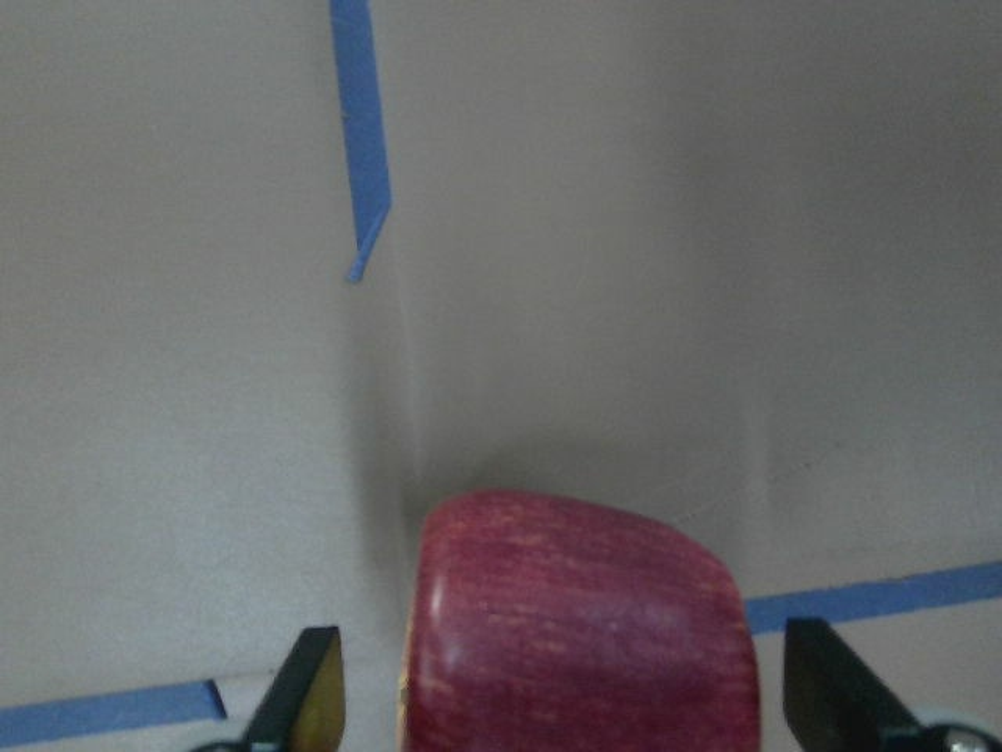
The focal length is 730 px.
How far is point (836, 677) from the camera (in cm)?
12.1
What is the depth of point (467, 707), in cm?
13.6
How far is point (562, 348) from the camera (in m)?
0.187
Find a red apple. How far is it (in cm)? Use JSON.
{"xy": [575, 627], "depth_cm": 14.0}
